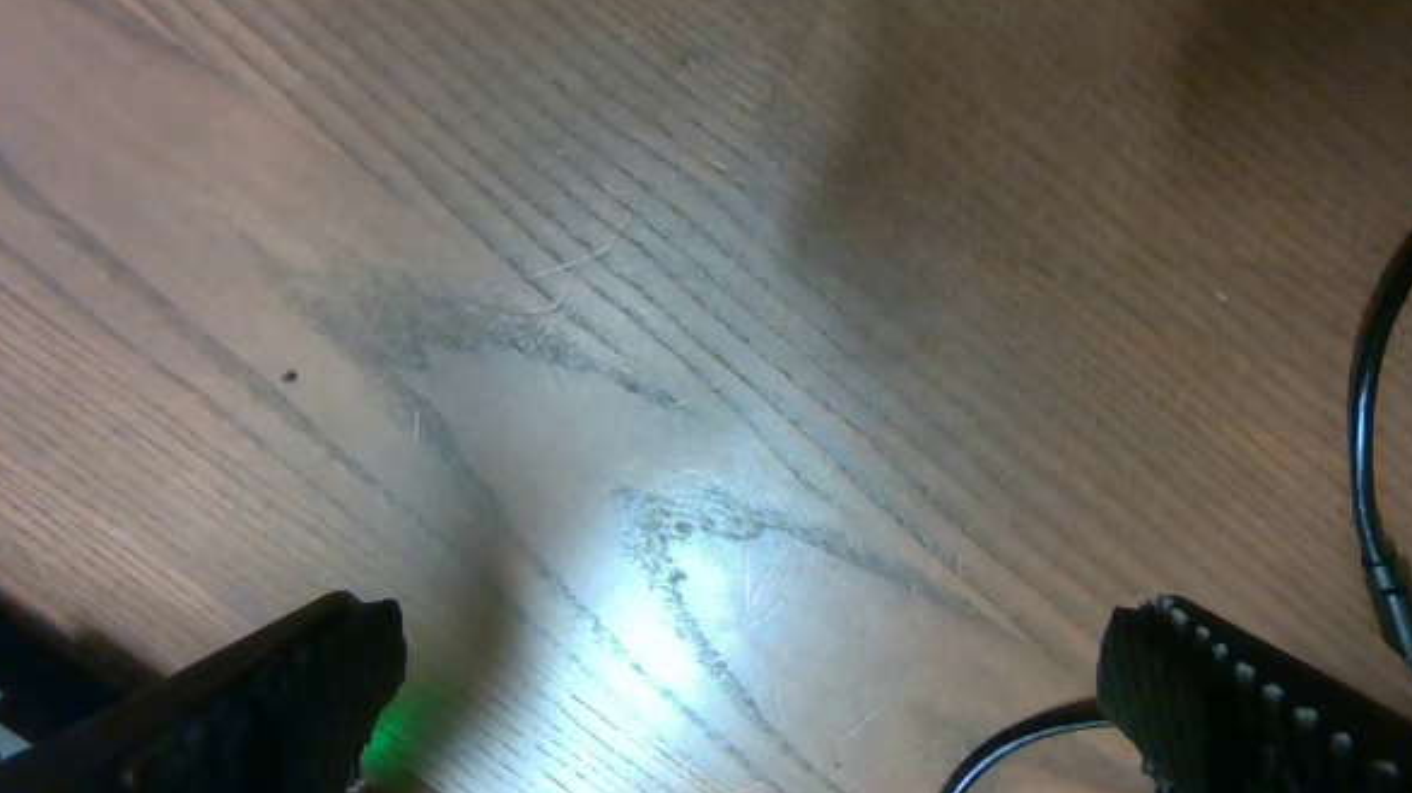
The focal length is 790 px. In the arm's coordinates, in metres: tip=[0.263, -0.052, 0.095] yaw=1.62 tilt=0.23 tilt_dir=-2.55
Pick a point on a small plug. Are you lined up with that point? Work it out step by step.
Small plug: pixel (1389, 579)
Where the gripper would land: (800, 389)
Gap right in the picture ≈ 0.145 m
Gap up in the picture ≈ -0.040 m
Picture right, in the arm's axes = (cos(yaw), sin(yaw)) = (cos(1.62), sin(1.62)) = (-0.049, 0.999)
Picture up, in the arm's axes = (-sin(yaw), cos(yaw)) = (-0.999, -0.049)
Move = gap right * picture right + gap up * picture up = 0.145 * (-0.049, 0.999) + (-0.040) * (-0.999, -0.049) = (0.033, 0.147) m
Goal = tip + move = (0.263, -0.052) + (0.033, 0.147) = (0.296, 0.095) m
Length of the move = sqrt(0.033^2 + 0.147^2) = 0.151 m
Lined up (within 0.02 m)? 0.151 >= 0.02, so no
